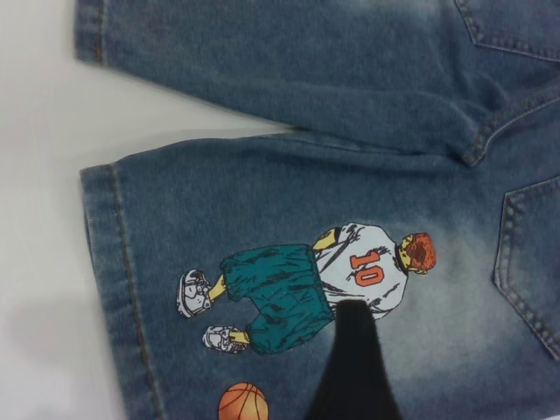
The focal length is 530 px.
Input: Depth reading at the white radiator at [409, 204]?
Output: No white radiator in this image.
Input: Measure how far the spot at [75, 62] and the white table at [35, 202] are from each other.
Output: 7.9 centimeters.
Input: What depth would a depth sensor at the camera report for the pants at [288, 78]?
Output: 31.6 centimeters.
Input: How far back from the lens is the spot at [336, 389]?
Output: 9.0 centimeters.
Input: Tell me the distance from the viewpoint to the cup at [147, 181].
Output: No cup in view.
